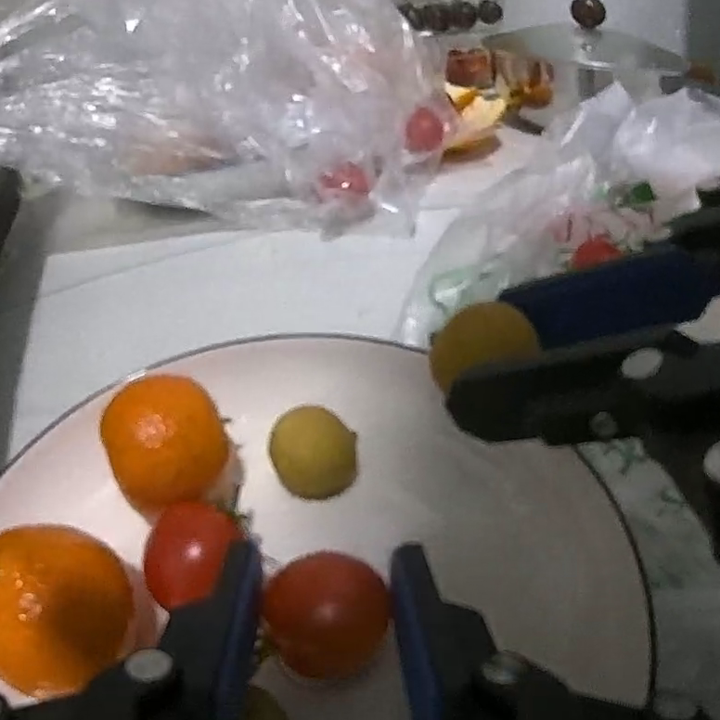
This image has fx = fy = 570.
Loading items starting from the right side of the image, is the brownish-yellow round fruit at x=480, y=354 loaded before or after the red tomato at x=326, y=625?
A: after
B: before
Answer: B
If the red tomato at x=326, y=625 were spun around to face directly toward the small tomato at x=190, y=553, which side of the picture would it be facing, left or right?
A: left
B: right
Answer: A
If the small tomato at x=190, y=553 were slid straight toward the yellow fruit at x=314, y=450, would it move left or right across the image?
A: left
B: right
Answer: B
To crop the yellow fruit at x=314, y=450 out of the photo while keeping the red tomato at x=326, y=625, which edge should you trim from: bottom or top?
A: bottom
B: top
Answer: B
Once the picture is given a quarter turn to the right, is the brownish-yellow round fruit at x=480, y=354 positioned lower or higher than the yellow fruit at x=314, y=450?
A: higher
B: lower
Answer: B
